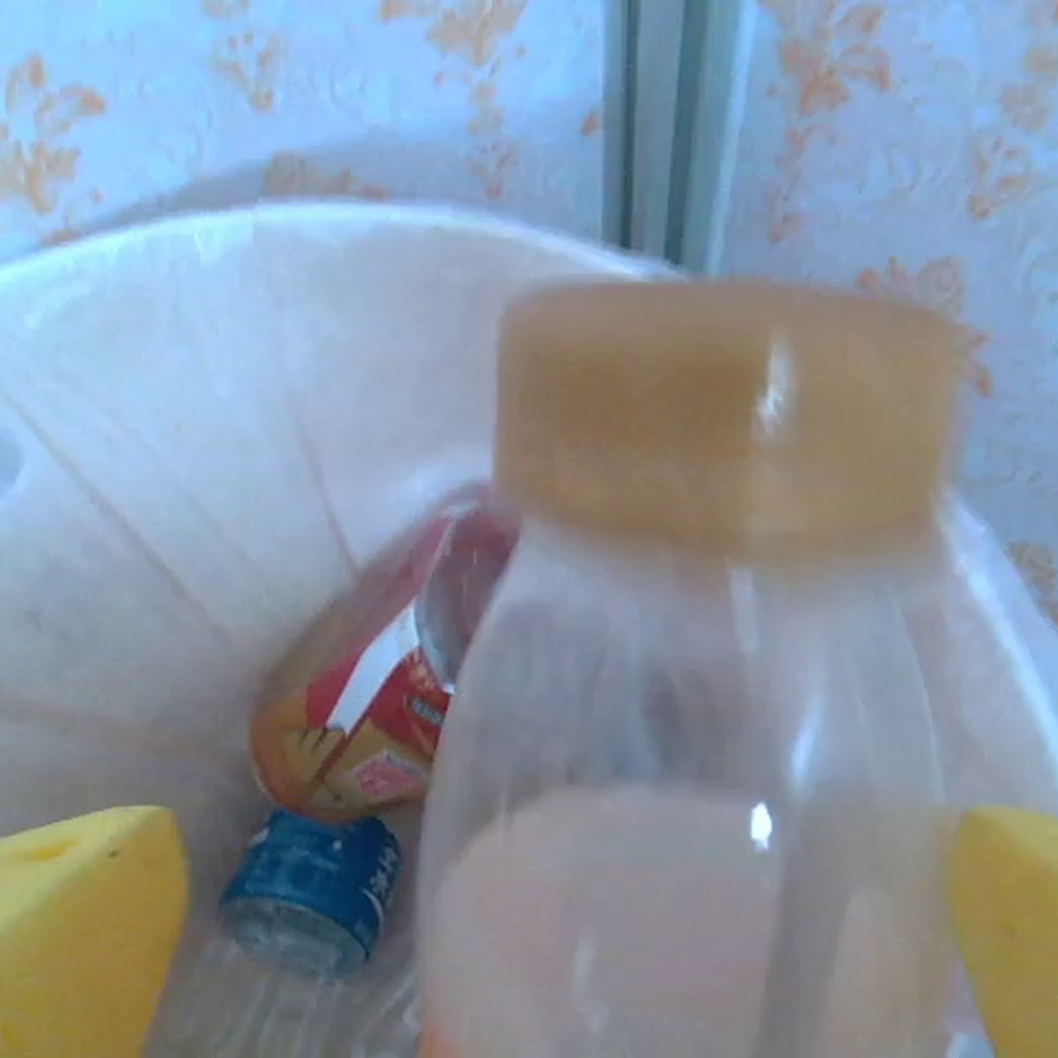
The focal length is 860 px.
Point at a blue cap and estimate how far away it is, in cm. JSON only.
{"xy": [300, 882], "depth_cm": 32.8}
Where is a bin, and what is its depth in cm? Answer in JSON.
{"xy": [137, 441], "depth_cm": 22.5}
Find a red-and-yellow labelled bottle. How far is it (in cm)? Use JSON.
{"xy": [369, 706], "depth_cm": 24.9}
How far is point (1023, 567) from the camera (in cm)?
27.9
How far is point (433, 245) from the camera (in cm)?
19.0
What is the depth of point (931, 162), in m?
0.24
